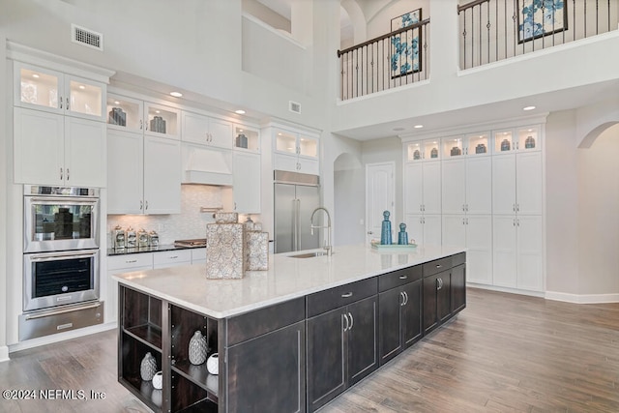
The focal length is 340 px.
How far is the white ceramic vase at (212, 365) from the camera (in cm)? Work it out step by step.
Edge pixels: (214, 353), (213, 375)
Physical size ≈ 12.2 cm
Size in pixels = √((214 - 213)² + (375 - 353)²) = 22 px
Distance = focal length · physical size / size in pixels = 340 · 12.2 / 22 = 188.5 cm
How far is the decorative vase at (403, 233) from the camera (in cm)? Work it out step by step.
Edge pixels: (403, 222), (403, 245)
Physical size ≈ 26.8 cm
Size in pixels = 245 - 222 = 23 px
Distance = focal length · physical size / size in pixels = 340 · 26.8 / 23 = 396.2 cm
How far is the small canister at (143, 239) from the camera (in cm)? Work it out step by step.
Edge pixels: (142, 228), (142, 247)
Physical size ≈ 25.9 cm
Size in pixels = 247 - 228 = 19 px
Distance = focal length · physical size / size in pixels = 340 · 25.9 / 19 = 463.5 cm
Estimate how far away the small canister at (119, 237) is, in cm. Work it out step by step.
Edge pixels: (119, 225), (119, 249)
Physical size ≈ 31.4 cm
Size in pixels = 249 - 225 = 24 px
Distance = focal length · physical size / size in pixels = 340 · 31.4 / 24 = 444.8 cm
